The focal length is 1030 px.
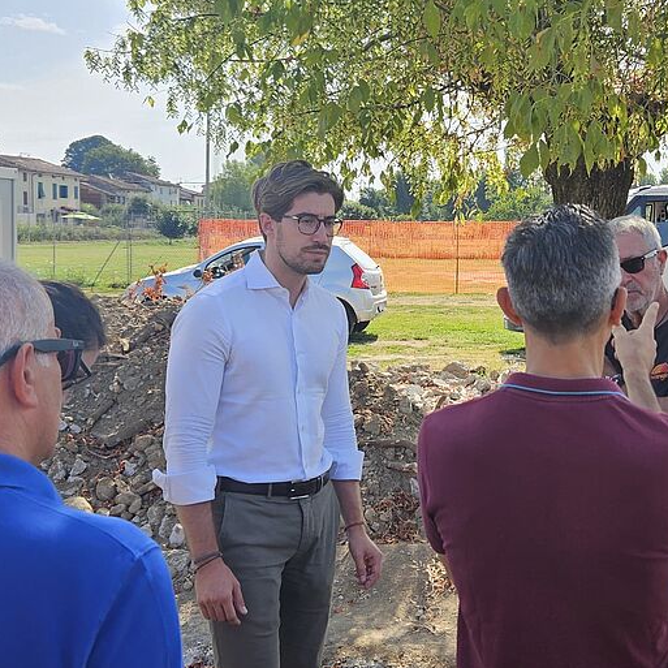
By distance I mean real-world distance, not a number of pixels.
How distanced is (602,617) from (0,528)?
1.03 metres

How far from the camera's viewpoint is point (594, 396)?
1.86 metres

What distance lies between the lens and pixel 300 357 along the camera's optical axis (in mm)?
3358

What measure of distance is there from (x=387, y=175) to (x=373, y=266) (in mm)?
8832

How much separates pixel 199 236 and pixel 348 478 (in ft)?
73.3

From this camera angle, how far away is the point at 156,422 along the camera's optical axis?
9.29 meters

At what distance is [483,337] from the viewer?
16814mm

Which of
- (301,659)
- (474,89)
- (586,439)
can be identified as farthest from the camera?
(474,89)

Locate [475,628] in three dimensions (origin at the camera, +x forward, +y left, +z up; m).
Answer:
(1.95, -0.27, -0.55)

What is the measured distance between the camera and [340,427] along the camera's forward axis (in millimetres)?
3598

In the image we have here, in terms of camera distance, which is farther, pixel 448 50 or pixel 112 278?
pixel 112 278

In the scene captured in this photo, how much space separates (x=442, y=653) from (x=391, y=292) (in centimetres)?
1900

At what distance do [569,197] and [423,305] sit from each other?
15580mm

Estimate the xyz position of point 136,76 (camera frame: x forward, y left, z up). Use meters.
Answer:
(7.78, 1.46, 1.93)

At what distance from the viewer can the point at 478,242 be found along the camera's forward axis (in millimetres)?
30715

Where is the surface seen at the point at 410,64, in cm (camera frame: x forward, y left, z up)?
(576, -44, 153)

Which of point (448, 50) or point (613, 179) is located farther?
point (613, 179)

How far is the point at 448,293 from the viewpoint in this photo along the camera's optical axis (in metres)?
24.2

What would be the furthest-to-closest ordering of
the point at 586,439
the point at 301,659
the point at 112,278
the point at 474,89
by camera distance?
the point at 112,278 → the point at 474,89 → the point at 301,659 → the point at 586,439

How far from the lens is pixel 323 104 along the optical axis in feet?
16.0

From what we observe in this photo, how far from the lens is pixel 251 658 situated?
3150 mm

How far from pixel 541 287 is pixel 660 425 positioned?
0.34m

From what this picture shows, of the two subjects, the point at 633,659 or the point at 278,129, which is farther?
the point at 278,129
